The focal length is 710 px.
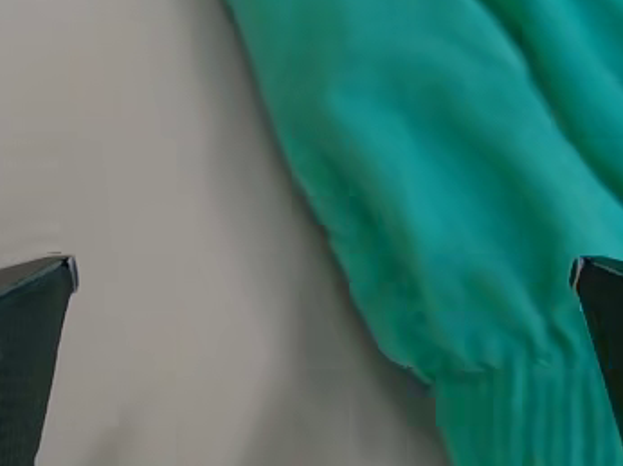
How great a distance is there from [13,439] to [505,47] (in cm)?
13.5

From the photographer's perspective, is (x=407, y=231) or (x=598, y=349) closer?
(x=598, y=349)

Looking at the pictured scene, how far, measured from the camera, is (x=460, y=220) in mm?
144

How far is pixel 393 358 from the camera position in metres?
0.147

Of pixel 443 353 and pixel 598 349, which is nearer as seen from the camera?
pixel 598 349

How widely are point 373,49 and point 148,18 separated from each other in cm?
5.9

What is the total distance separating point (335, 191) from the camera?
0.157 meters

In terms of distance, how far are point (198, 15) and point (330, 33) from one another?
4.1 cm

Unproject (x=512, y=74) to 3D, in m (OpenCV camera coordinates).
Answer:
(0.046, -0.036, 0.161)

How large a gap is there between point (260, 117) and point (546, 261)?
78 mm

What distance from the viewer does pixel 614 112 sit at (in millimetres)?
176

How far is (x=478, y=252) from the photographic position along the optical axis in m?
0.140

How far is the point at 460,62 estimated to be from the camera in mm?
161

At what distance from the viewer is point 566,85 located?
0.179 meters

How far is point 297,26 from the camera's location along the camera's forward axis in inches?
6.76

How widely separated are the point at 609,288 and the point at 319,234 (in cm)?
7.6

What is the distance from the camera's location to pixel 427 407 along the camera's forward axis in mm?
148

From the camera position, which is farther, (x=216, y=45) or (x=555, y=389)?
(x=216, y=45)

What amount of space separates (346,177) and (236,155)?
0.092ft

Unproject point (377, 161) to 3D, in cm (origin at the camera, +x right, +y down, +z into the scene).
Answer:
(1.4, -1.5, 15.1)

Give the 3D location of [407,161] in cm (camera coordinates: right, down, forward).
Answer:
(2.0, -1.5, 15.1)
